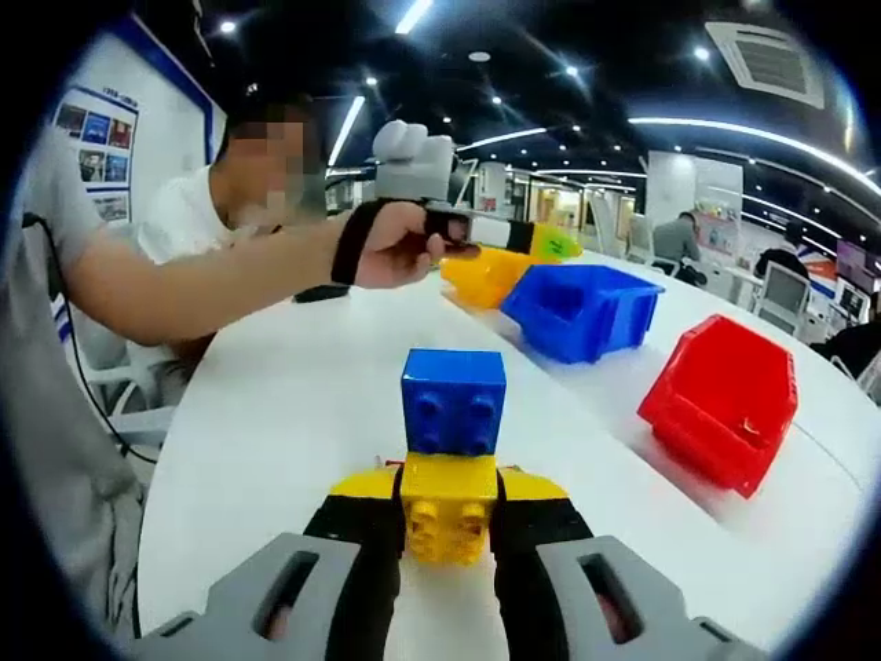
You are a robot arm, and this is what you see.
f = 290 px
the red bin at (690, 406) z distance from camera: 0.140 meters.
breadth of the blue block at (450, 389): 0.031 meters.
nearer of the blue bin at (576, 327) and the yellow studded toy block at (448, 489): The yellow studded toy block.
